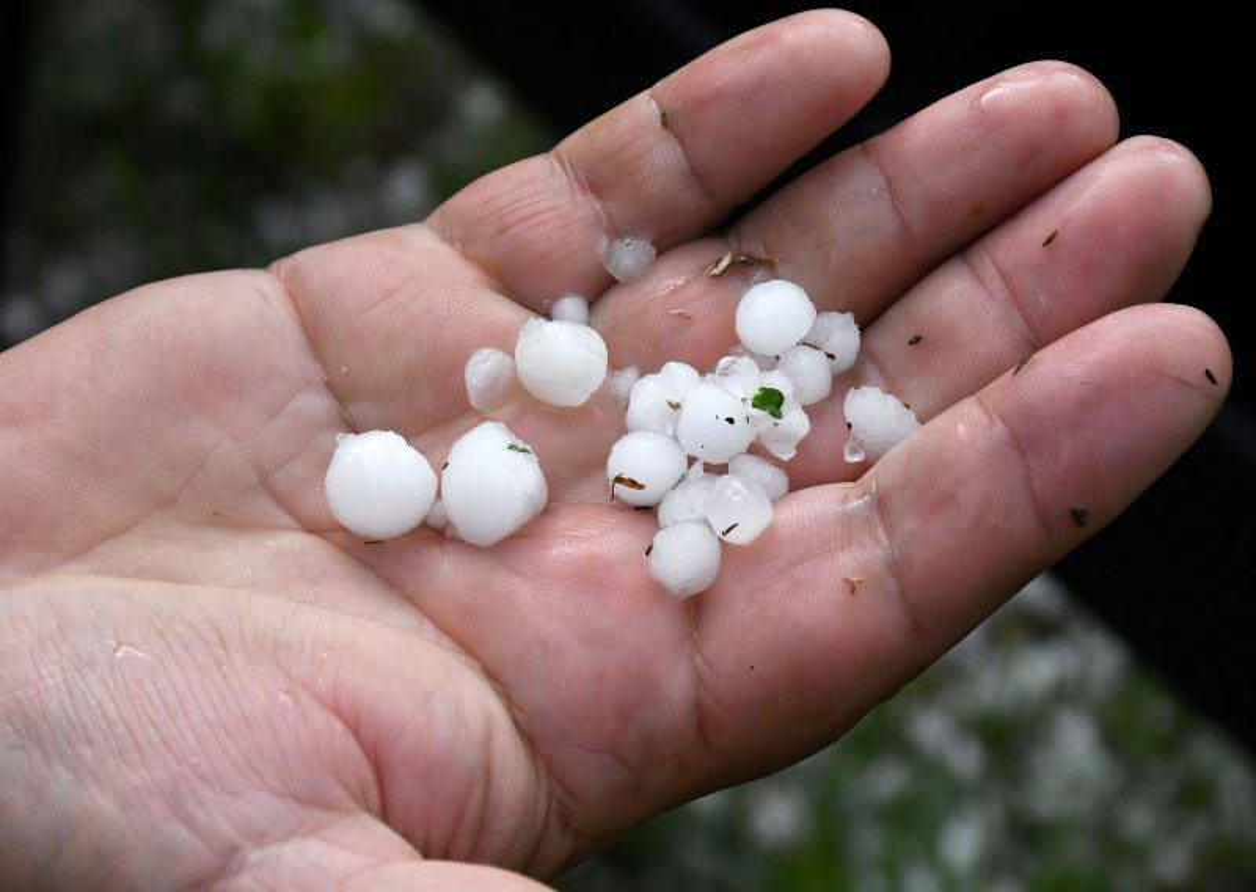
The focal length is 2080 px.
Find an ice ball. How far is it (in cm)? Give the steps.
Position in the image: (492, 484)
Edges: (485, 545), (496, 421)
Apparent size = sqrt((496 - 485)**2 + (545 - 421)**2) = 124 px
Physical size ~ 1.6 cm
Depth = focal length * physical size / apparent size = 2080 * 1.6 / 124 = 26.8 cm
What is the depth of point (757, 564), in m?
0.268
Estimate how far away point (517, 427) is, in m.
0.290
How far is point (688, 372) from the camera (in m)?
0.292
